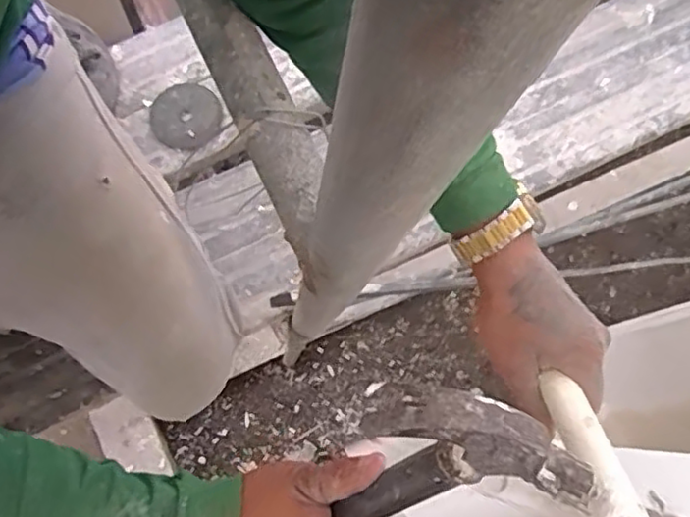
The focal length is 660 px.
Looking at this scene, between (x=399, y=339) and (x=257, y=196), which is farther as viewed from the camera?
(x=399, y=339)

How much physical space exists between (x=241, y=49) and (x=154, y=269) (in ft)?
0.901

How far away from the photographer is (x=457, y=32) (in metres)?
0.107

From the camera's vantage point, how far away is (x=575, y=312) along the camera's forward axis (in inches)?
18.53

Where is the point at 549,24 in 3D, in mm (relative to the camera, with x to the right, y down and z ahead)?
(31, -36, 104)

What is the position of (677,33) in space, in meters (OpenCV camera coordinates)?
(0.477, -0.322, 0.979)

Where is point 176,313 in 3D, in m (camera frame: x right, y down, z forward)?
(-0.168, 0.054, 0.650)

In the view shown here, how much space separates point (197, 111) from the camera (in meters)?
0.879

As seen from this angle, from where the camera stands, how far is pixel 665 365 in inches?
54.09

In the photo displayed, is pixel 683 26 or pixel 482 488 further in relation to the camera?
pixel 683 26

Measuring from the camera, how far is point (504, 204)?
1.525ft

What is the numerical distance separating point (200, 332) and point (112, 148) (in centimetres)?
20.4

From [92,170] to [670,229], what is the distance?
2513mm

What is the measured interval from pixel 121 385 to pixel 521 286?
0.418 metres

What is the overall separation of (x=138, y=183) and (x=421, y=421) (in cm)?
38.8

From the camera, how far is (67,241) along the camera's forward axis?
0.576 m

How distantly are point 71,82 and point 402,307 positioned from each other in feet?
6.410

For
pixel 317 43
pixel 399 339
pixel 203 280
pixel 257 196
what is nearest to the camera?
pixel 317 43

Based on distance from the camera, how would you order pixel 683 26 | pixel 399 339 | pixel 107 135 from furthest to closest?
pixel 399 339, pixel 683 26, pixel 107 135

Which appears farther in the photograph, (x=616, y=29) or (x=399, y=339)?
(x=399, y=339)

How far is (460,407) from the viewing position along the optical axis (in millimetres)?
338

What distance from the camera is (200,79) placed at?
2.958 feet

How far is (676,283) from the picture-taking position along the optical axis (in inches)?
102.02
